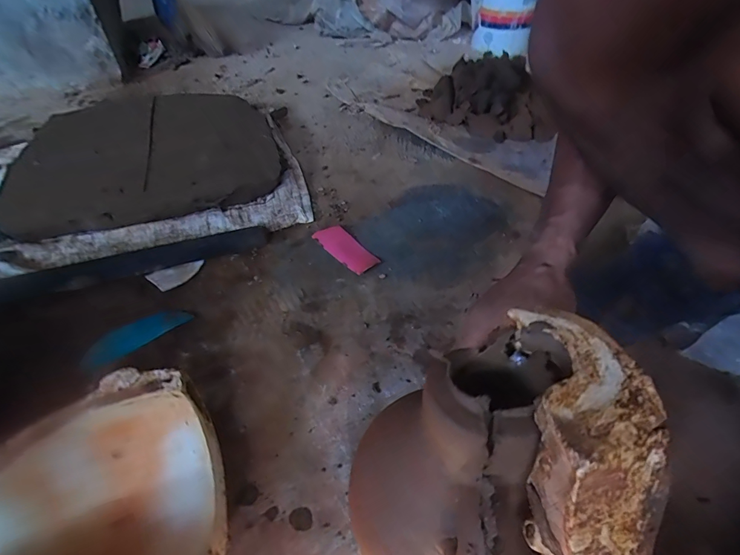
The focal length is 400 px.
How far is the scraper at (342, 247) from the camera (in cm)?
56.8
